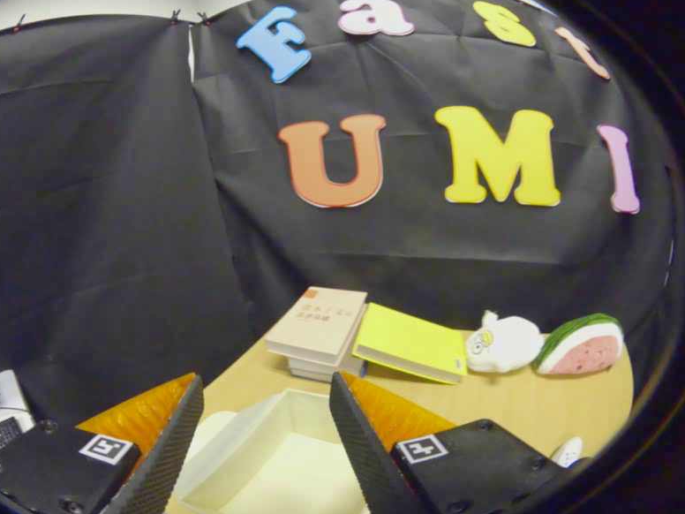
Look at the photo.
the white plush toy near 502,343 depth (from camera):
534 mm
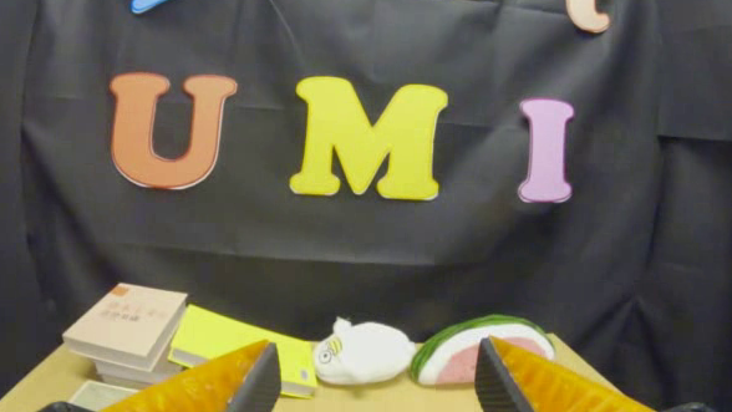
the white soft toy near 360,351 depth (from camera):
677 mm
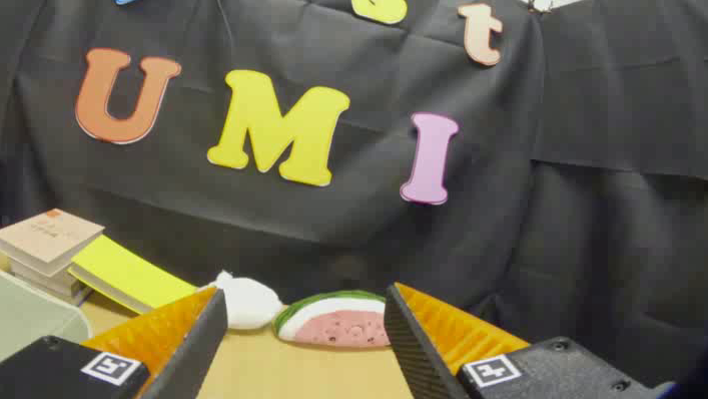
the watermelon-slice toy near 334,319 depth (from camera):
627 mm
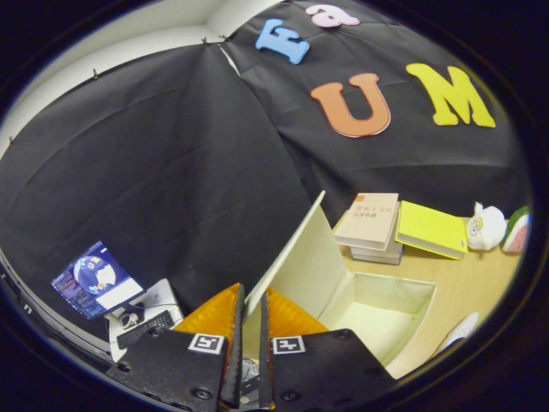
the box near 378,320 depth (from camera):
299 mm
